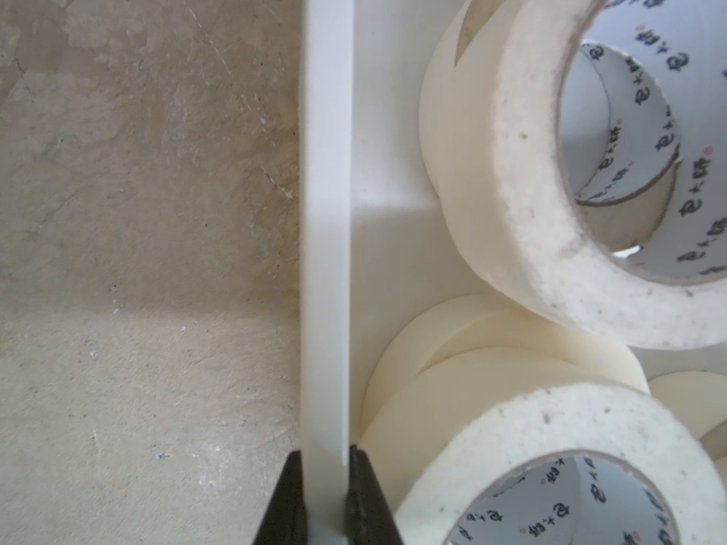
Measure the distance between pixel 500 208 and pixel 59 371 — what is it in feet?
0.60

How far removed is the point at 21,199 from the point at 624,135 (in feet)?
0.87

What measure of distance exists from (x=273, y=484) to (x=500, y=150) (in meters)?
0.16

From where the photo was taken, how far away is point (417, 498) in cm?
9.5

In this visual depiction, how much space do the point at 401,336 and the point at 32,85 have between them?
0.18 metres

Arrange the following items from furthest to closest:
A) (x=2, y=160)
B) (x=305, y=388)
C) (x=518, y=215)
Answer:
1. (x=2, y=160)
2. (x=518, y=215)
3. (x=305, y=388)

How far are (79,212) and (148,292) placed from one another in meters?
0.04

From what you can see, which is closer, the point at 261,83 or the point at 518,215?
the point at 518,215

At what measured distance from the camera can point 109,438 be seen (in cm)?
14.8

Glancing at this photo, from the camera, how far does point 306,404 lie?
0.233 feet

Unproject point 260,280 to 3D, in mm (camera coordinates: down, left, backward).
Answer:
(3, 48, -157)

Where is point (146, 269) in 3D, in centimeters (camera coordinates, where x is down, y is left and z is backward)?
(-0.1, 9.6, -14.6)

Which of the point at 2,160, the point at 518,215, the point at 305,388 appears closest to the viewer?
the point at 305,388

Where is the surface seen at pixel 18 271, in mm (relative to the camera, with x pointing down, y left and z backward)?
(0, 147, -136)

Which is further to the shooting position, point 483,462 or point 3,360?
point 3,360

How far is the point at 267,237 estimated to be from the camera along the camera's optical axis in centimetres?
15.6

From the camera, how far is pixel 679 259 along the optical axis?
0.407 feet

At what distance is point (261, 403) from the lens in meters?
0.16

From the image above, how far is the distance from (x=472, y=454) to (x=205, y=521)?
13.6 centimetres

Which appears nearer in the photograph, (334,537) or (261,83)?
(334,537)

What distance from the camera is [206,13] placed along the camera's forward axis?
0.14 meters

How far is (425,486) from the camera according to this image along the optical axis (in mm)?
95

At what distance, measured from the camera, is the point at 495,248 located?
105 mm
